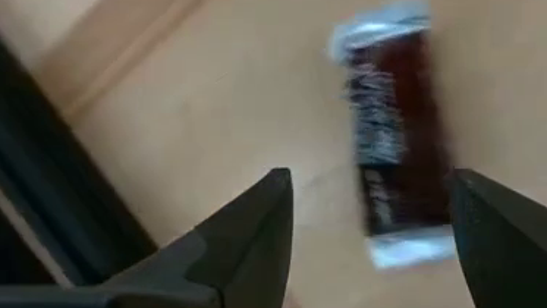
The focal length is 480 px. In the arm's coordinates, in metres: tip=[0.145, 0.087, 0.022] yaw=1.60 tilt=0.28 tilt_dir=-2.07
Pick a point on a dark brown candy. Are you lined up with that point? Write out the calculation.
Dark brown candy: pixel (392, 147)
Going straight down, the gripper lands at: (385, 159)
Error right in the picture ≈ 0.002 m
Error up in the picture ≈ 0.004 m
Picture right, in the arm's axes = (cos(yaw), sin(yaw)) = (cos(1.60), sin(1.60)) = (-0.029, 1.000)
Picture up, in the arm's axes = (-sin(yaw), cos(yaw)) = (-1.000, -0.029)
Move = error right · picture right + error up · picture up = 0.002 · (-0.029, 1.000) + 0.004 · (-1.000, -0.029) = (-0.004, 0.002) m
Target = tip + move = (0.145, 0.087) + (-0.004, 0.002) = (0.141, 0.089) m
Length of the move = √((-0.004)² + 0.002²) = 0.004 m
Lined up (within 0.02 m)? 0.004 < 0.02, so yes
